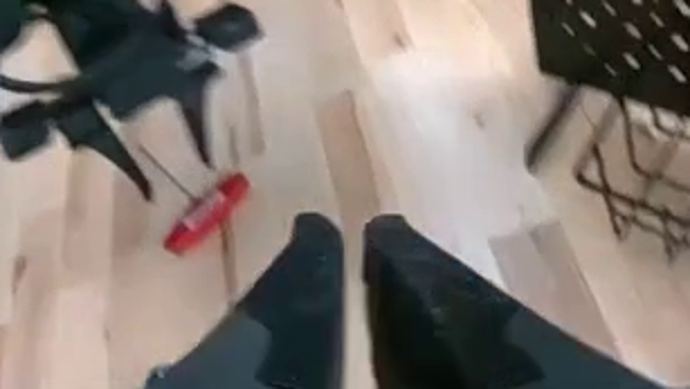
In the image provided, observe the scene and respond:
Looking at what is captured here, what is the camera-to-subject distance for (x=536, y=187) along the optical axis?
1.552 feet

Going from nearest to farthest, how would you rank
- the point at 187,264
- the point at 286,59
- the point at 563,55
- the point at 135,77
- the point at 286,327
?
1. the point at 286,327
2. the point at 135,77
3. the point at 563,55
4. the point at 187,264
5. the point at 286,59

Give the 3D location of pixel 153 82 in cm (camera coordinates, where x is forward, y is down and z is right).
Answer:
(41.1, -6.5, -11.1)

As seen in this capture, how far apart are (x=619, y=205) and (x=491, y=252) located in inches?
3.16

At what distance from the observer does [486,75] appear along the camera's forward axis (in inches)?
20.84

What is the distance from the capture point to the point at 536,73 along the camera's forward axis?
1.700ft

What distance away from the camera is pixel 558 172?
0.474m

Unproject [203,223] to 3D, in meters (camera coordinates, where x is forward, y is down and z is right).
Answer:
(0.526, 0.021, -0.103)

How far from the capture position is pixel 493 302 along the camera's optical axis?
7.9 cm

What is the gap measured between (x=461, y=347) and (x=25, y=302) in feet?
1.786

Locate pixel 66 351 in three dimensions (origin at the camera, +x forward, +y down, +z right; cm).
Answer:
(51.2, 11.1, -19.7)

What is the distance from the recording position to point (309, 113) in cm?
56.2

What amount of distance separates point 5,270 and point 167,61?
27.2 centimetres

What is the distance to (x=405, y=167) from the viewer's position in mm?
509

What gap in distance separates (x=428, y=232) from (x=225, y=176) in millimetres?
165

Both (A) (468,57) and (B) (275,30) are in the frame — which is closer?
(A) (468,57)

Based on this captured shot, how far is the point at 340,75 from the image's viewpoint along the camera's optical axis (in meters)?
0.572

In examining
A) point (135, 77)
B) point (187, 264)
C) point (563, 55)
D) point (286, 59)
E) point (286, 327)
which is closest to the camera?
point (286, 327)

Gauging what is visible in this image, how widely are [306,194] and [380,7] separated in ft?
0.599

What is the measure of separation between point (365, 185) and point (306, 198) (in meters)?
0.043

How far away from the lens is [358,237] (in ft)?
0.320

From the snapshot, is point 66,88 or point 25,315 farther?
point 25,315
